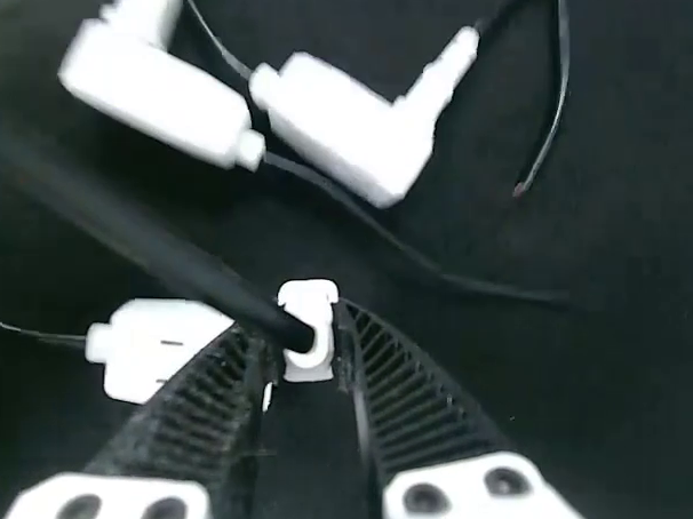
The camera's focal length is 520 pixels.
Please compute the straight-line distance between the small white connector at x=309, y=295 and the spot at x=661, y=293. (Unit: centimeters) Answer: 13.6cm.
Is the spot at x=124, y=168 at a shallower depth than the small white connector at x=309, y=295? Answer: No.
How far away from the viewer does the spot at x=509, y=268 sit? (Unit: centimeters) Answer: 18.4cm.
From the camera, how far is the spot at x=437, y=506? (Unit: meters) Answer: 0.077m.
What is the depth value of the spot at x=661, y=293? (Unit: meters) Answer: 0.190m.
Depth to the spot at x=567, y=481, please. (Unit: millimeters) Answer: 189mm.
